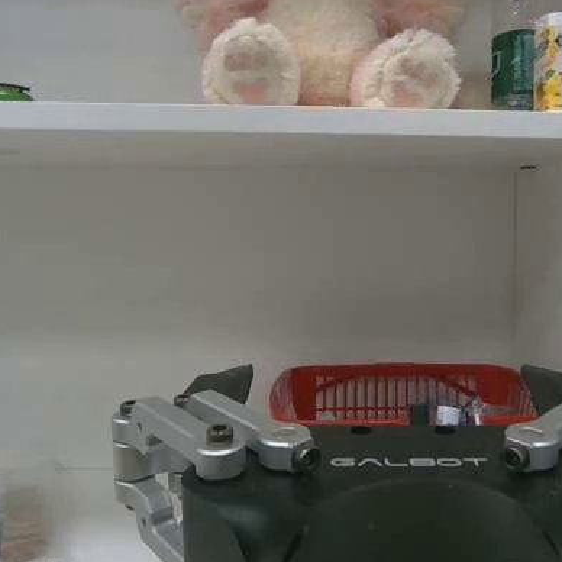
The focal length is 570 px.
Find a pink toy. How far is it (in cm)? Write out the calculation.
Pixel: (328, 25)
Endpoints: (180, 0), (464, 0)
Apparent size = 464 − 180 = 284 px
Physical size ≈ 24.1 cm
Distance from the camera = focal length × physical size / apparent size = 570 × 24.1 / 284 = 48.4 cm
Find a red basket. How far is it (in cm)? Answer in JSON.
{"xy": [328, 394], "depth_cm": 60.9}
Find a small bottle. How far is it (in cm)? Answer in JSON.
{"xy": [520, 9], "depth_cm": 47.4}
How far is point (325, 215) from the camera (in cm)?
61.4
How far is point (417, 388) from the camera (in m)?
0.615
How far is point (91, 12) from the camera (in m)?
0.591
